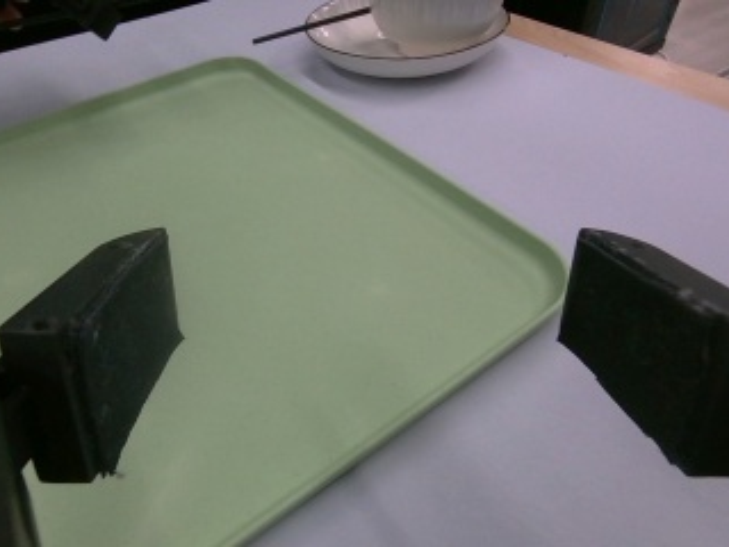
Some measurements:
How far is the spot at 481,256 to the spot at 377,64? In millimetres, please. ~213mm
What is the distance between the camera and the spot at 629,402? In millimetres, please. ~87mm
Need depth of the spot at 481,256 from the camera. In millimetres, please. ~265mm
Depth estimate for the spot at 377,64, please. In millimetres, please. ~397mm
